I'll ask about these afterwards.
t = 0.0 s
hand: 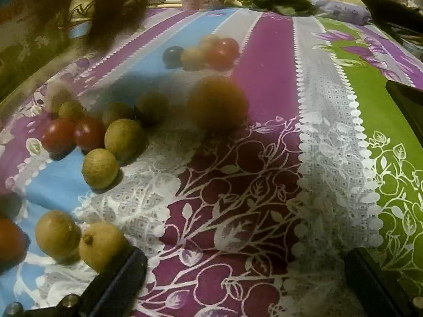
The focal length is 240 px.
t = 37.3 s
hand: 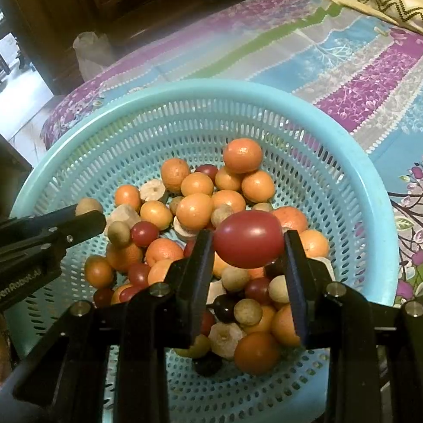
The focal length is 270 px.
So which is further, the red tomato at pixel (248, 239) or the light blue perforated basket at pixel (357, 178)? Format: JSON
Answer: {"answer": "light blue perforated basket"}
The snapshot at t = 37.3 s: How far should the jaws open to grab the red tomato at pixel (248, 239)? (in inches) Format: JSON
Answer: {"answer_in": 1.2}
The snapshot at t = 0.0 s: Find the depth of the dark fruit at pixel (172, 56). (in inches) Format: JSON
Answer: {"answer_in": 9.1}
